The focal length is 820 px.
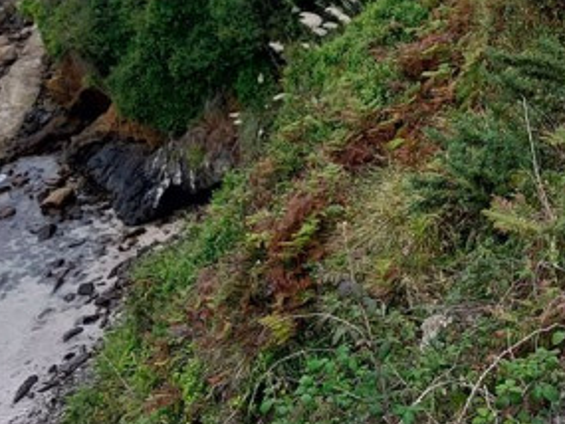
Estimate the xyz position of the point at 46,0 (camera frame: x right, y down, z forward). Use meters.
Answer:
(-6.87, -6.25, 24.53)

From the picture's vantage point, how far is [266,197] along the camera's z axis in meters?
9.62

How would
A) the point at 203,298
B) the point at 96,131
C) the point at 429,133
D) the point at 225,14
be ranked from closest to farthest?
the point at 429,133
the point at 203,298
the point at 225,14
the point at 96,131

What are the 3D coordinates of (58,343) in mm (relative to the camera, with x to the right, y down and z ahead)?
(-4054, 2405, 15443)

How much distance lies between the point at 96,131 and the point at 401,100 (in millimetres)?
15137

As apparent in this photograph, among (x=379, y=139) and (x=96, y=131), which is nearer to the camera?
(x=379, y=139)

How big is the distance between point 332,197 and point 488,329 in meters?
3.68

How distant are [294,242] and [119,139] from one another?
14.8 metres

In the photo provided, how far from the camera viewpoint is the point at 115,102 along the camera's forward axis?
68.1ft

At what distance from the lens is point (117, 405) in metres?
10.0

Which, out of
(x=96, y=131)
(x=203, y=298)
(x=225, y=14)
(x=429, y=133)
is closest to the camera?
(x=429, y=133)

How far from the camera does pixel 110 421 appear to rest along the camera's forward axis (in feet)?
33.1

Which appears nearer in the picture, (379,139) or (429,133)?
(429,133)

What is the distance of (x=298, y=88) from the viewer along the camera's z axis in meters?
13.3

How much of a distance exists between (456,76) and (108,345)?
6802mm

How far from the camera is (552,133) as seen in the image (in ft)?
18.7

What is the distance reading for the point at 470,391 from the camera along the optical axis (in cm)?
366

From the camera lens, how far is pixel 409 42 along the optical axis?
10.3m

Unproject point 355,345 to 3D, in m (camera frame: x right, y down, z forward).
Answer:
(0.48, 0.85, 5.20)

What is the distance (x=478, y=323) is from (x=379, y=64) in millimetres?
6060

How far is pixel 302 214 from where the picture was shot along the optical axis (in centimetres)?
775

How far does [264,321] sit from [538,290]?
265 cm
